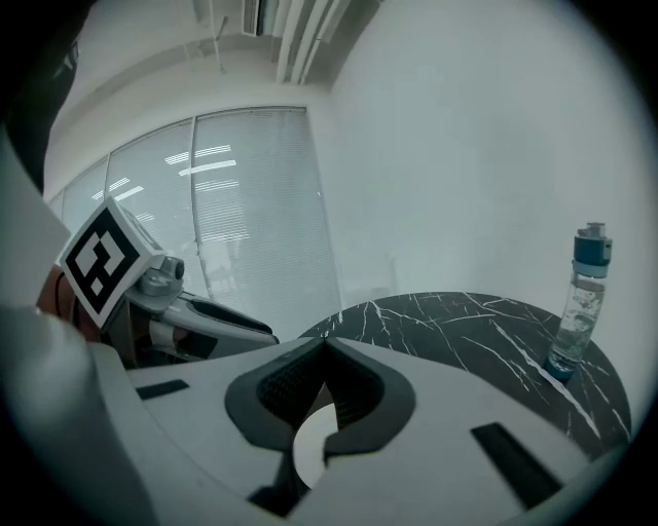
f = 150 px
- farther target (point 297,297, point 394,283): point 297,297
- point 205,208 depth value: 39.8 inches
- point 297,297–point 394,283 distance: 31.0 inches
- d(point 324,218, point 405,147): 32.4 inches
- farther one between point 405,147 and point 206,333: point 405,147
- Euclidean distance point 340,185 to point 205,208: 45.8 inches
